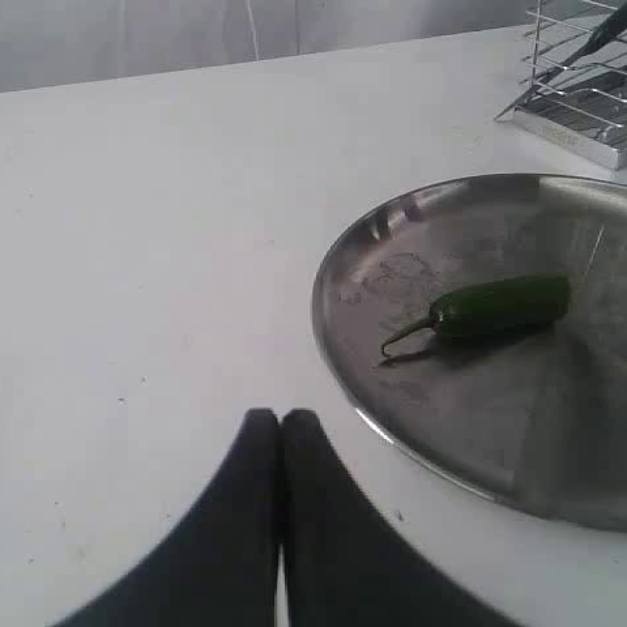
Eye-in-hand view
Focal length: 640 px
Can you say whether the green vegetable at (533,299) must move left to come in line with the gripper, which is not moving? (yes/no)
yes
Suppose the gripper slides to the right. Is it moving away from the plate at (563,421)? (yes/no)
no
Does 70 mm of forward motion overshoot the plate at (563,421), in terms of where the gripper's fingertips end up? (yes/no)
no
